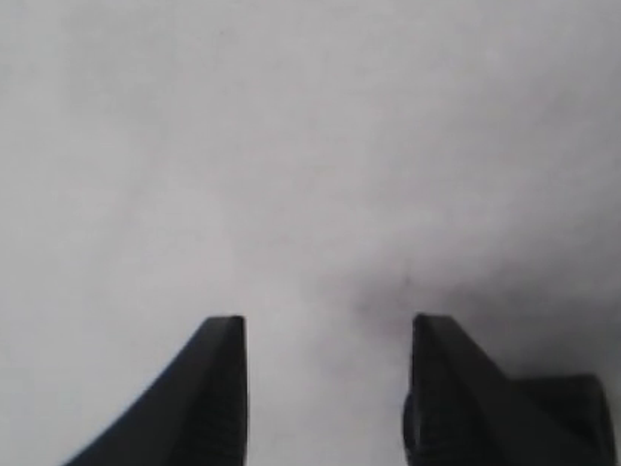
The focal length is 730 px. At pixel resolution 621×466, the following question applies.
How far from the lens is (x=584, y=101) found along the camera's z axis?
0.13 meters

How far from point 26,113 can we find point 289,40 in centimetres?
7.4

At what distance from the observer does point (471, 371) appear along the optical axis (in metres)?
0.10

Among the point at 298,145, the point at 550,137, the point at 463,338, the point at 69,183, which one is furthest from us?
the point at 69,183

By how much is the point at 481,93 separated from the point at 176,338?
9.2 cm

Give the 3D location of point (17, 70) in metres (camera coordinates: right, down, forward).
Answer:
(-0.072, -0.040, 0.179)

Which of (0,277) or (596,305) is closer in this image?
(596,305)

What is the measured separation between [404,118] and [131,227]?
0.237 feet

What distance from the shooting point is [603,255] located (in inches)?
5.32

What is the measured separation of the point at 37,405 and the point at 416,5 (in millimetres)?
142

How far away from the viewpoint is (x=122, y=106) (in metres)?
0.17

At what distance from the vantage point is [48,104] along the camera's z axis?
0.584ft

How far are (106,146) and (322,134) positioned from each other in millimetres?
55

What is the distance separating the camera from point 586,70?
129mm

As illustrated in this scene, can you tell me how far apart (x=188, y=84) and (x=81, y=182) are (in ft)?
0.13

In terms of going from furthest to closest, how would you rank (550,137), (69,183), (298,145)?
1. (69,183)
2. (298,145)
3. (550,137)

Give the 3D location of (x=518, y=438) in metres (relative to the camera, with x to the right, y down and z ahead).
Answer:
(0.023, 0.022, 0.082)

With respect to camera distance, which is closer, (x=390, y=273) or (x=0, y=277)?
(x=390, y=273)

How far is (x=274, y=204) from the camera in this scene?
160 millimetres

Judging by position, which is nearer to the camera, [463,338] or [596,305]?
[463,338]

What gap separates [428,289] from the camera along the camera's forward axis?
5.91 inches

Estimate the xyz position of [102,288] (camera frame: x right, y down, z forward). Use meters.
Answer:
(-0.051, 0.013, 0.184)

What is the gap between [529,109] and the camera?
0.13m
